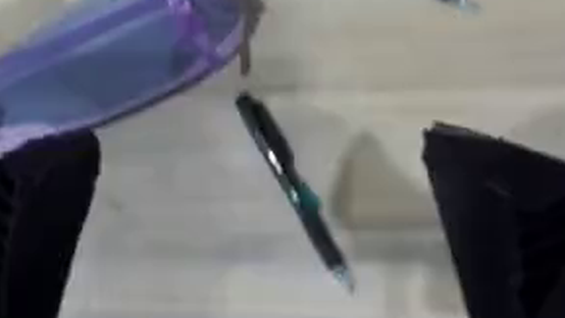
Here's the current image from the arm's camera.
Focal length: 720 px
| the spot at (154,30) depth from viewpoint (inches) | 16.3 |
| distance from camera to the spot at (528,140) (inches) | 17.4 |
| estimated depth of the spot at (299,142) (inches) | 18.7 |
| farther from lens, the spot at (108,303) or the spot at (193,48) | spot at (108,303) |
